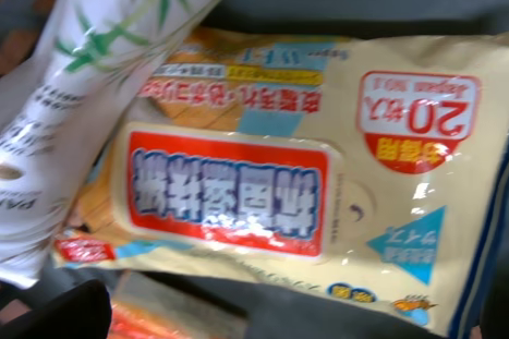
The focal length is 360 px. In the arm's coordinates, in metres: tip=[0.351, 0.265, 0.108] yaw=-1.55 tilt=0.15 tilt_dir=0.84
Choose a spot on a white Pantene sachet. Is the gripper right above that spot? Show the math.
White Pantene sachet: at (22, 137)
Going straight down, the gripper lands at: (298, 228)
Gap right in the image ≈ -0.079 m
Gap up in the image ≈ 0.039 m
Image right, in the arm's axes = (cos(yaw), sin(yaw)) = (cos(-1.55), sin(-1.55)) = (0.021, -1.000)
Image up, in the arm's axes = (-sin(yaw), cos(yaw)) = (1.000, 0.021)
Move = gap right × image right + gap up × image up = -0.079 × (0.021, -1.000) + 0.039 × (1.000, 0.021) = (0.037, 0.080) m
Target = tip + move = (0.351, 0.265) + (0.037, 0.080) = (0.388, 0.345) m
Length of the move = √(0.037² + 0.080²) = 0.088 m
Lined up (within 0.02 m)? 0.088 ≥ 0.02, so no
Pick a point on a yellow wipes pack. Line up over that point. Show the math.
Yellow wipes pack: at (317, 185)
Going straight down, the gripper lands at: (298, 228)
Gap right in the image ≈ 0.006 m
Gap up in the image ≈ 0.018 m
Image right, in the arm's axes = (cos(yaw), sin(yaw)) = (cos(-1.55), sin(-1.55)) = (0.021, -1.000)
Image up, in the arm's axes = (-sin(yaw), cos(yaw)) = (1.000, 0.021)
Move = gap right × image right + gap up × image up = 0.006 × (0.021, -1.000) + 0.018 × (1.000, 0.021) = (0.018, -0.006) m
Target = tip + move = (0.351, 0.265) + (0.018, -0.006) = (0.369, 0.259) m
Length of the move = √(0.018² + (-0.006)²) = 0.019 m
Lined up to begin with (within 0.02 m)? 0.019 < 0.02, so yes
